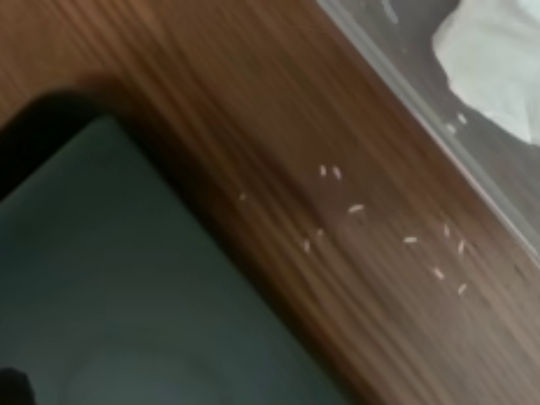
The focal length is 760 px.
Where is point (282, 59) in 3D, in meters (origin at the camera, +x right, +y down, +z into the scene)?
(0.007, -0.067, 0.353)

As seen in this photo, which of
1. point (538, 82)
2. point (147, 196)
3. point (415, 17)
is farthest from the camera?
point (147, 196)

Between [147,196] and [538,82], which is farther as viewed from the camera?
[147,196]

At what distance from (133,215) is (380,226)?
116 millimetres

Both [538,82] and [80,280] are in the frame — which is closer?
[538,82]

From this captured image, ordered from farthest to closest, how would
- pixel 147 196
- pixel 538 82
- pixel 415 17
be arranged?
pixel 147 196 > pixel 415 17 > pixel 538 82

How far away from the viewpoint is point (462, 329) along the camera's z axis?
341mm

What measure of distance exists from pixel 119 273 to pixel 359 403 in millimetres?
127

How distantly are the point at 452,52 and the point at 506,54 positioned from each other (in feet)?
0.07

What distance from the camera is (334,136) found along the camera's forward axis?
0.35m

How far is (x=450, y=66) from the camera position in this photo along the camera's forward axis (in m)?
0.31

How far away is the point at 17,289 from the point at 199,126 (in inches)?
4.59

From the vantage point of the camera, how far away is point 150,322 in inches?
14.72

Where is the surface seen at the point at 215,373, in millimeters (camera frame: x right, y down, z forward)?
(-23, 79, 368)

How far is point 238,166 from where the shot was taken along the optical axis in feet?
1.19

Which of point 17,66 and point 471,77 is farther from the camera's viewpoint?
point 17,66

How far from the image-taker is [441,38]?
1.006 feet

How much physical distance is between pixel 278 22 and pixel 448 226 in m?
0.12

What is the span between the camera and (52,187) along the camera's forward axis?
0.38 metres

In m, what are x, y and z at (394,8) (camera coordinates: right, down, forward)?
(0.056, -0.088, 0.335)

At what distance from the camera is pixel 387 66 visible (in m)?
0.31

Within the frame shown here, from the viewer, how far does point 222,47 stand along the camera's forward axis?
360 millimetres

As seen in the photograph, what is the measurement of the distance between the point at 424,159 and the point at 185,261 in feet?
0.40
